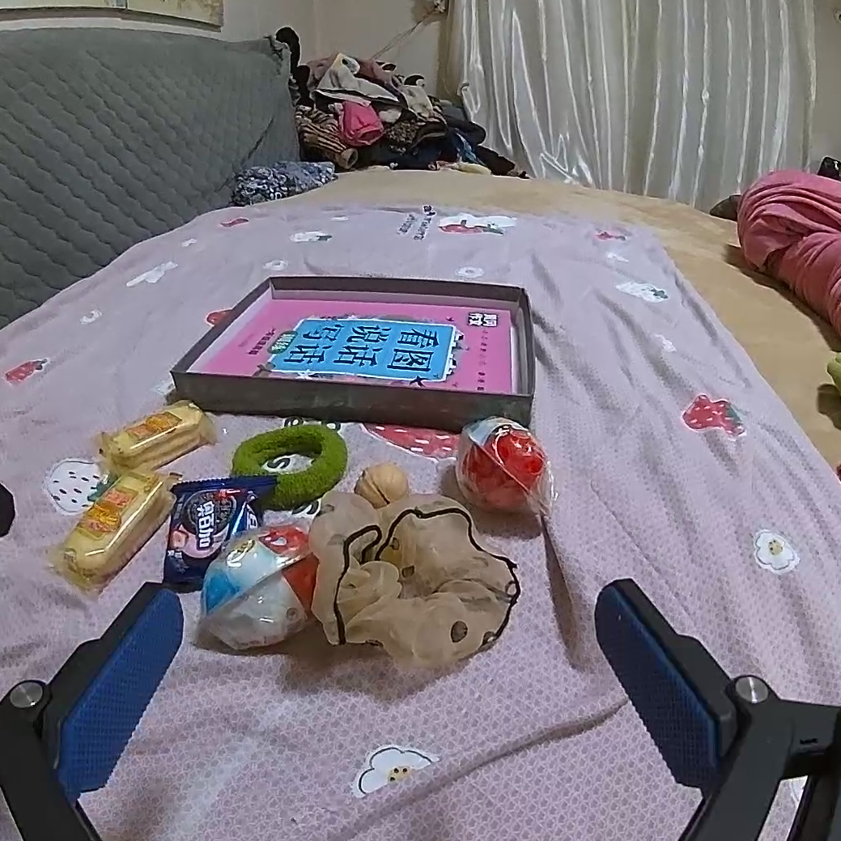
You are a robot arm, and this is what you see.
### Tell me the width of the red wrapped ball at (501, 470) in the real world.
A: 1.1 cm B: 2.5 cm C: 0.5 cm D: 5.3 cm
D

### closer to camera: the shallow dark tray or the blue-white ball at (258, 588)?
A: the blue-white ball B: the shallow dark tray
A

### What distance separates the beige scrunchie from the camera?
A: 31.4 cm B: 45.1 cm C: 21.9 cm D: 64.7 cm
C

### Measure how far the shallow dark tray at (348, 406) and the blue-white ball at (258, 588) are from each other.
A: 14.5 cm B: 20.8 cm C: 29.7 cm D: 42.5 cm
B

